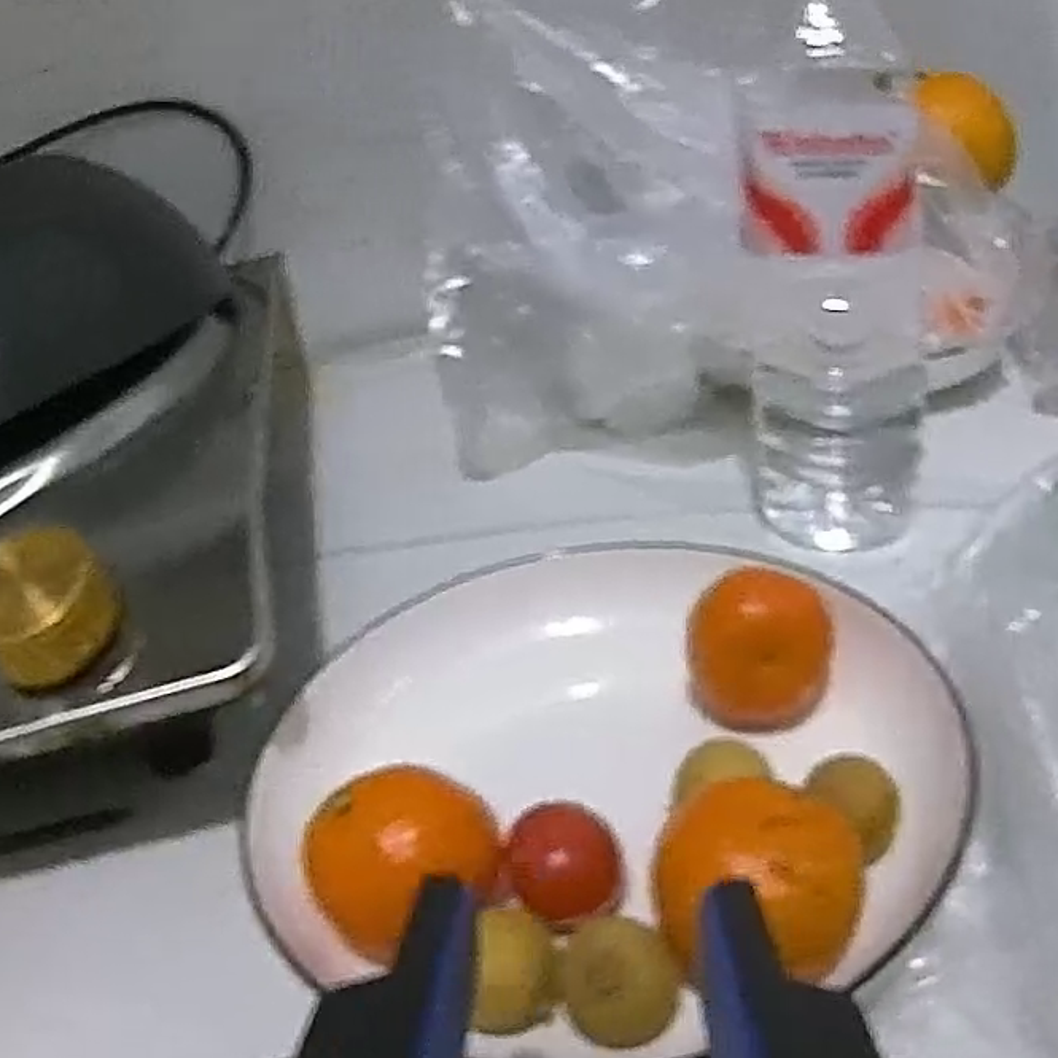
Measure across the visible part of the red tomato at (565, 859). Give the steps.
Physical span ~ 2.5 cm
Opposite edges: (511, 887), (613, 836)
Apparent span = sqrt((613 - 511)**2 + (887 - 836)**2) = 114 px
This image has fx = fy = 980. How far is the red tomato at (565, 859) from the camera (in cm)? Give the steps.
Depth = focal length * physical span / apparent span = 980 * 2.5 / 114 = 21.5 cm
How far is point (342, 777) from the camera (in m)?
0.255
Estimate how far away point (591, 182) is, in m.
0.342
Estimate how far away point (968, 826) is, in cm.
19.4
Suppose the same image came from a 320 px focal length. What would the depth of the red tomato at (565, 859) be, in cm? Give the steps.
Depth = focal length * physical span / apparent span = 320 * 2.5 / 114 = 7.0 cm
